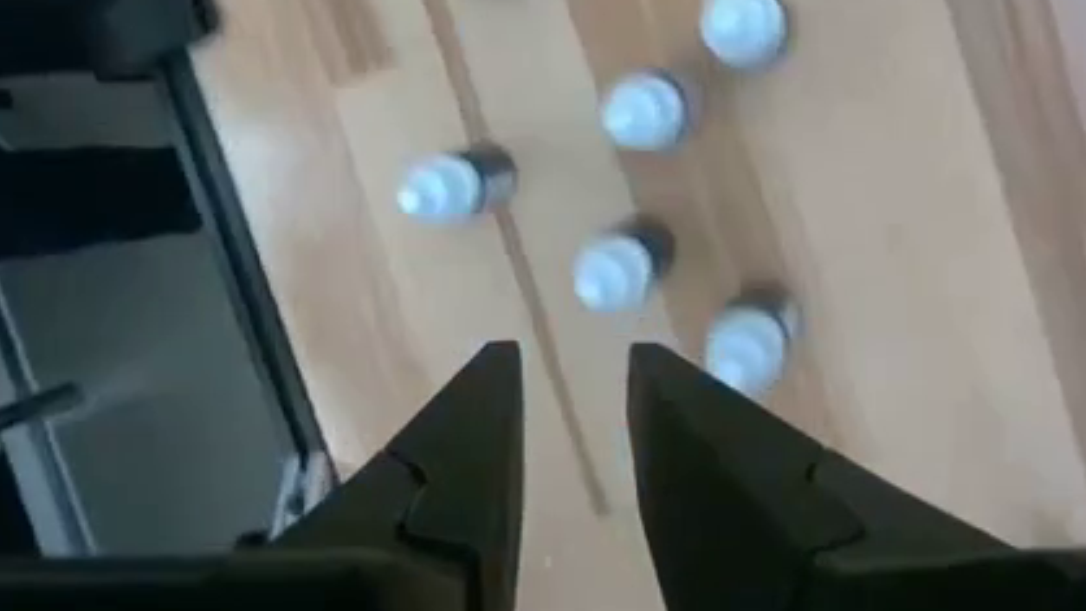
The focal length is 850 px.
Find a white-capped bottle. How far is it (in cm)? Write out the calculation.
Pixel: (622, 263)
Edge pixels: (594, 236), (651, 293)
Span in pixels = √((651 − 594)² + (293 − 236)²) = 81 px
True span ≈ 2.1 cm
Depth = focal length × true span ÷ span in pixels = 850 × 2.1 ÷ 81 = 22.0 cm
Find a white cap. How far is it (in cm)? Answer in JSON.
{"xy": [741, 27], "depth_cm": 18.0}
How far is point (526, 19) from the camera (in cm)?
24.8
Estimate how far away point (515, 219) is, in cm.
26.2
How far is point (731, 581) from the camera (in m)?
0.072
